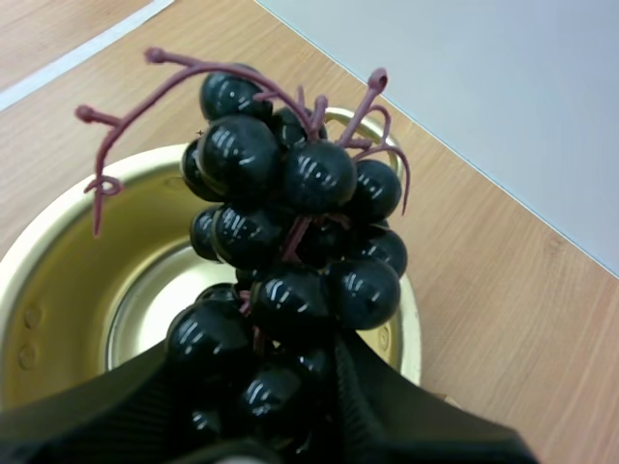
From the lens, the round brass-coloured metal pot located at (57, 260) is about 5.9 inches away.
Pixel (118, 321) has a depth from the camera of 7.6 inches.
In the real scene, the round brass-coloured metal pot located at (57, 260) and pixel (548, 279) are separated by 10.9 inches, point to point.
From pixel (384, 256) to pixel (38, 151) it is 9.2 inches.
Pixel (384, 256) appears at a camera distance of 4.4 inches.
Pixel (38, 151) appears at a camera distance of 9.1 inches.
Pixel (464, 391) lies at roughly 8.5 inches from the camera.
